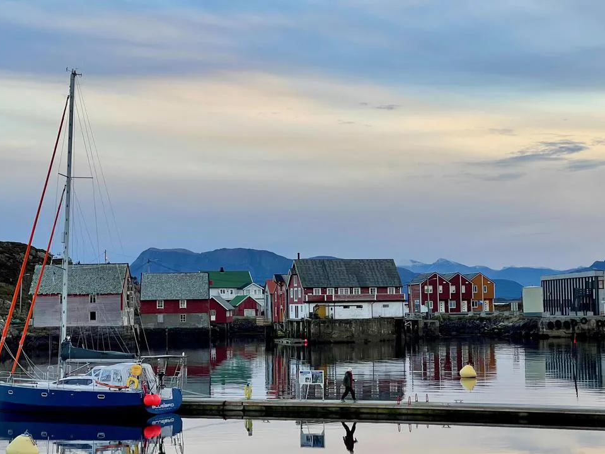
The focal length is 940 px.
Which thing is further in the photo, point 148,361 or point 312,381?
point 148,361

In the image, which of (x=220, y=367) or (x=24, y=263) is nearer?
(x=24, y=263)

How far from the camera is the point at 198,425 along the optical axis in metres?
37.1

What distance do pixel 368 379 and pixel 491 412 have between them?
18.5 meters

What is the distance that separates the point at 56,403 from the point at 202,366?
27.7 metres

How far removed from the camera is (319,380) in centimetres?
4145

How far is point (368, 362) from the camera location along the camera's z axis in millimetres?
67238

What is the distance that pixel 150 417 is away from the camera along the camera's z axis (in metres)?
39.2

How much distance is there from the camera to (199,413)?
3921 cm

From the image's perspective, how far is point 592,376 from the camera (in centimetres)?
5586

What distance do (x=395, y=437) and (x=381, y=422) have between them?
2667 millimetres

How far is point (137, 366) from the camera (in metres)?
38.4

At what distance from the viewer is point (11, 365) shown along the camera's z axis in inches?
2927

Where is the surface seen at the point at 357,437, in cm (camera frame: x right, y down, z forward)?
(197, 752, 3377)

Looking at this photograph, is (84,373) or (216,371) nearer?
(84,373)

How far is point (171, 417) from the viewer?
3910cm

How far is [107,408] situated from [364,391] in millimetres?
13819

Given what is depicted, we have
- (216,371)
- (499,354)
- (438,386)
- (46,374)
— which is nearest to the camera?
(46,374)

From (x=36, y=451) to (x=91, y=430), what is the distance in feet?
20.0

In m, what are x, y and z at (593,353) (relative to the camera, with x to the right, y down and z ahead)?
(23.37, 10.13, 75.93)

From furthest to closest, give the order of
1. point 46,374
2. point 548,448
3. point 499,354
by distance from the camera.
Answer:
point 499,354, point 46,374, point 548,448

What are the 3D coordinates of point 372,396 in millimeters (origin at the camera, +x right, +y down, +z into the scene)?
(3284, 8013, 44566)

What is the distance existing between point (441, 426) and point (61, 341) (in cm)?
1815
